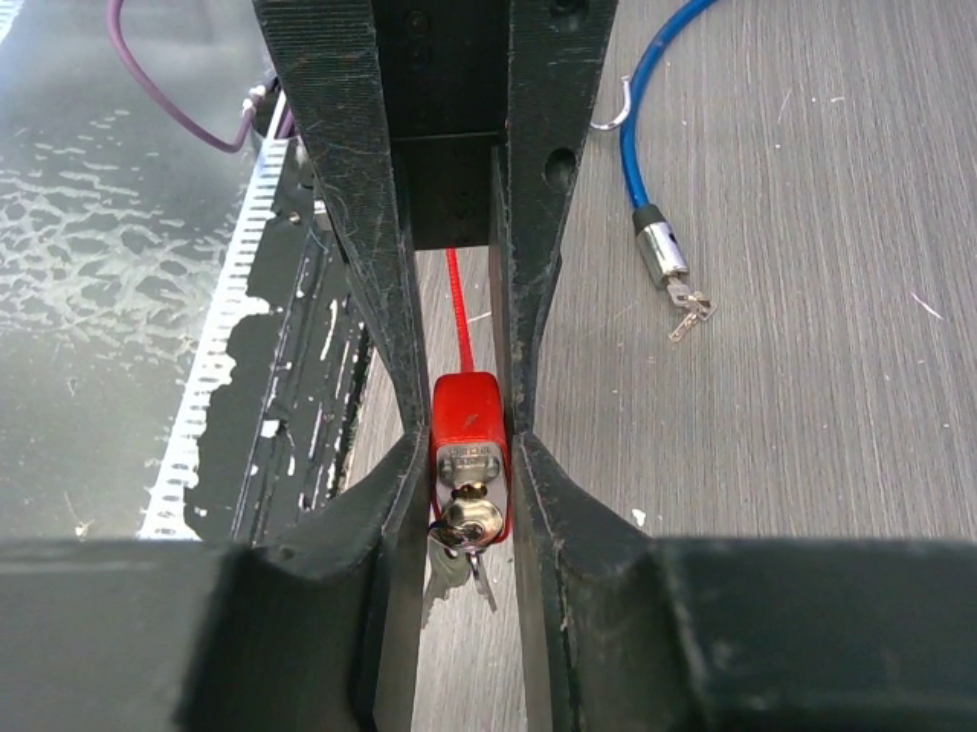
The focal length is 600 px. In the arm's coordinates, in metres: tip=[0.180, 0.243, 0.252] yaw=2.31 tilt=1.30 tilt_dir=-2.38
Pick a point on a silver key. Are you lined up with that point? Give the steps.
Silver key: pixel (460, 568)
Going straight down, the gripper lands at: (471, 444)
Gap right in the image ≈ -0.003 m
Gap up in the image ≈ -0.030 m
Image right, in the arm's axes = (cos(yaw), sin(yaw)) = (cos(2.31), sin(2.31)) = (-0.674, 0.739)
Image up, in the arm's axes = (-sin(yaw), cos(yaw)) = (-0.739, -0.674)
Move = gap right × image right + gap up × image up = -0.003 × (-0.674, 0.739) + (-0.030) × (-0.739, -0.674) = (0.024, 0.018) m
Goal = tip + move = (0.180, 0.243) + (0.024, 0.018) = (0.204, 0.261) m
Distance to move = √(0.024² + 0.018²) = 0.030 m
Lined up (within 0.02 m)? 0.030 ≥ 0.02, so no
